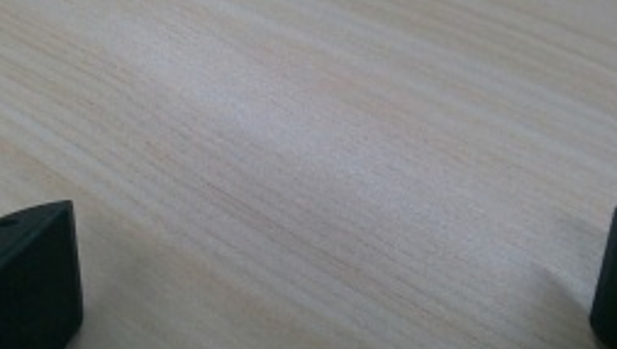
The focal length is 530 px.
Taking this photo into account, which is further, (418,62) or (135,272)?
(418,62)

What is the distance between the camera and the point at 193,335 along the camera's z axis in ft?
0.317

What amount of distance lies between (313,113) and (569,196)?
2.23 inches

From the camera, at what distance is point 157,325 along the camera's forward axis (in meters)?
0.097

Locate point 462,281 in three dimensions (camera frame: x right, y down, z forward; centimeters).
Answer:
(2.9, 2.1, 10.4)

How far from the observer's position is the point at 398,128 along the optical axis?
11.8 centimetres

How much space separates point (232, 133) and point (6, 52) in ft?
0.196

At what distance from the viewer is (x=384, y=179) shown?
0.370 ft

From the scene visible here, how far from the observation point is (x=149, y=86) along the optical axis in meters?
0.121

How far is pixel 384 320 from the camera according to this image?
0.099 m

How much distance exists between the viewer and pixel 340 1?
135mm

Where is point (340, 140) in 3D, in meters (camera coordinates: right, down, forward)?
(0.007, -0.007, 0.117)

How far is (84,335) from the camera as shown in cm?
9.6

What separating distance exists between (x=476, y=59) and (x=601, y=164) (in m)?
0.036

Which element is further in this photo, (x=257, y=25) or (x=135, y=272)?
(x=257, y=25)

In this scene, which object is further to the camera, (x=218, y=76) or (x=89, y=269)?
(x=218, y=76)

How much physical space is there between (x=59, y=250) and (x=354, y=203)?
58 millimetres

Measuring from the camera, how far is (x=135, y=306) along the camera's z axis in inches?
3.87

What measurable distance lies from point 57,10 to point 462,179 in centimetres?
10.5

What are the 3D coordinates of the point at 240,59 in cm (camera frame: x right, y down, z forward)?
(-1.6, -2.7, 12.5)
